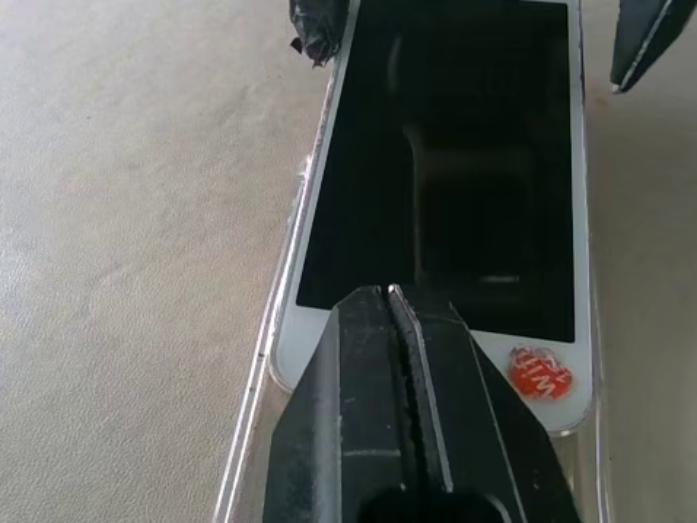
The distance of the red sticker at pixel (540,373) from pixel (44,41) is about 16.8 cm.
From where the picture was taken, the tan counter at pixel (57,287) is about 11.9 cm away.
Measured from the camera, pixel (168,379) is 10.6 cm away.
The range from the camera to pixel (381,83) is 12.4 cm.
The segment joining pixel (78,332) and the tan counter at pixel (57,287) has a length of 1.3 cm.
The camera sees the red sticker at pixel (540,373) at a depth of 9.5 cm.
The image puts pixel (359,83) at a depth of 12.4 cm.
